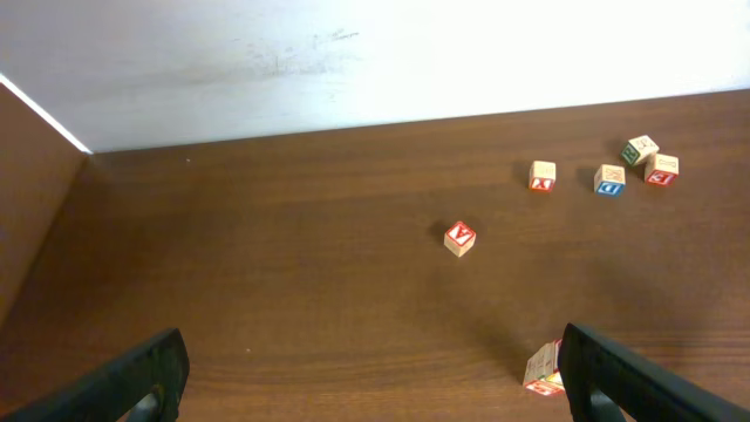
Sideways move to line up with the block @ column 459, row 235, please. Measure in millimetres. Answer in a sentence.
Answer:
Measured sideways from the fingers, the position of the block @ column 459, row 235 is 111 mm right.
distance camera the block @ column 459, row 235
Measure in millimetres. Answer in a sentence.
Answer:
Seen from the camera, the block @ column 459, row 235 lies at a depth of 507 mm.
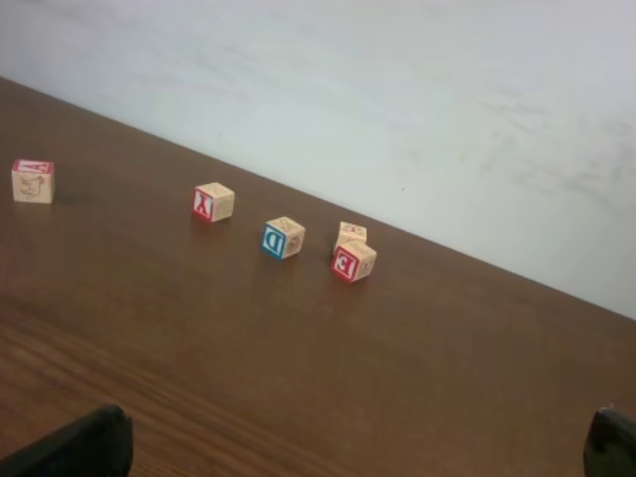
Sideways move to line up with the block @ column 284, row 232, please. Measure in millimetres. Answer in a sentence.
Answer:
Measured sideways from the fingers, the position of the block @ column 284, row 232 is 74 mm left.
distance camera the yellow-faced cube @ column 352, row 232
Measure in millimetres. Answer in a sentence.
Answer:
Seen from the camera, the yellow-faced cube @ column 352, row 232 lies at a depth of 512 mm.
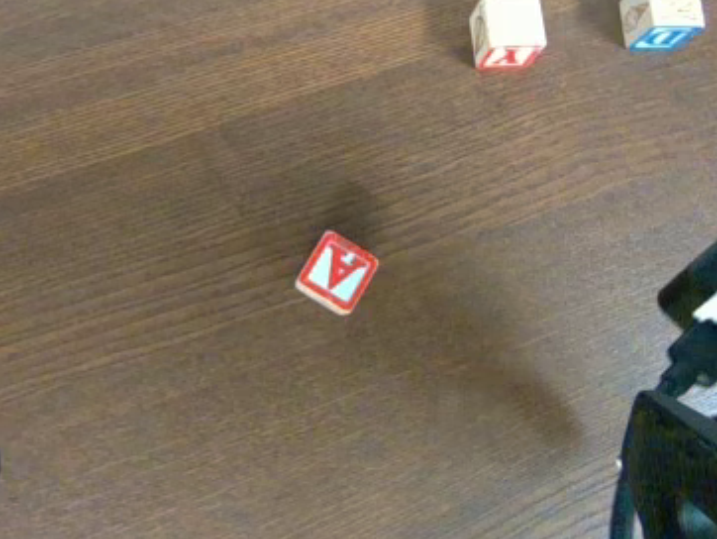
Sideways move to line up with the red-faced cube @ column 337, row 274, please. Measure in millimetres. Answer in a sentence.
Answer:
Measured sideways from the fingers, the position of the red-faced cube @ column 337, row 274 is 11 mm right.
distance camera the block @ column 508, row 30
Measure in millimetres. Answer in a sentence.
Answer:
Seen from the camera, the block @ column 508, row 30 lies at a depth of 343 mm.
